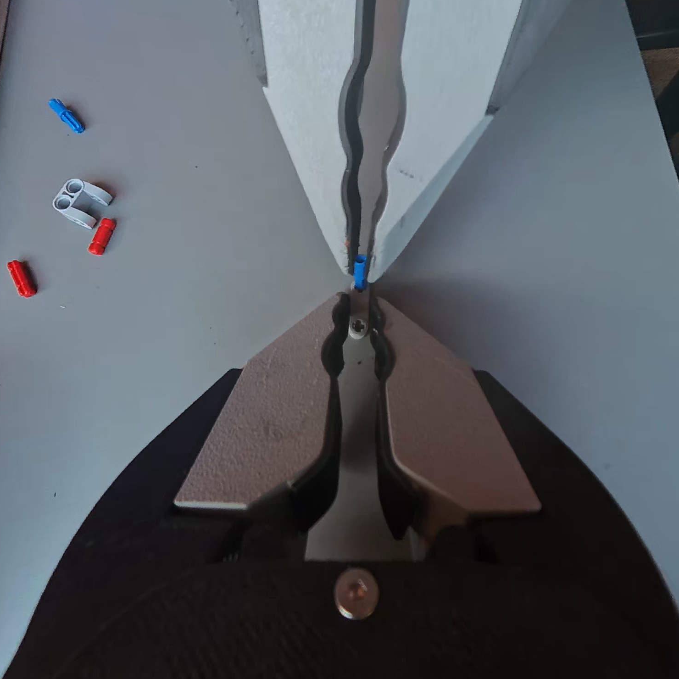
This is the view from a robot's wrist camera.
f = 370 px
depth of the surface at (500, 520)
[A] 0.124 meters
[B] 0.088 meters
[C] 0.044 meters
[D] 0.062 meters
D

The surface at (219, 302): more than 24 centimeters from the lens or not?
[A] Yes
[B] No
B

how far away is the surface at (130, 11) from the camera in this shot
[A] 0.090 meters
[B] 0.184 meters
B

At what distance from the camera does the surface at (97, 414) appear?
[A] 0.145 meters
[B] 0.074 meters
A

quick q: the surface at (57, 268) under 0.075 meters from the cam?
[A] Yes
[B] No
B

